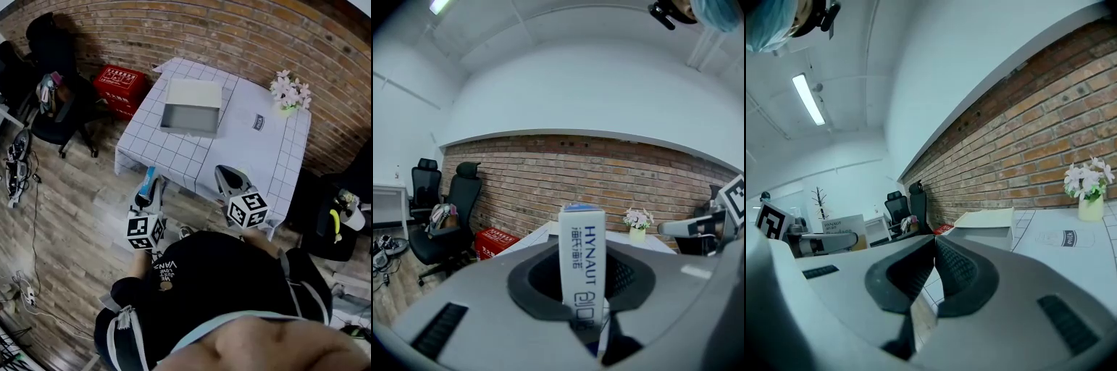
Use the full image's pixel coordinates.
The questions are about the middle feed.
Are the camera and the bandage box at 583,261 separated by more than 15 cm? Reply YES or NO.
NO

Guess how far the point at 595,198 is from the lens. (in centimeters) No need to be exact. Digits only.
76

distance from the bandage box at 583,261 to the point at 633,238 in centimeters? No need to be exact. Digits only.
71

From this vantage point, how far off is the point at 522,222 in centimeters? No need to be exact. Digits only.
93

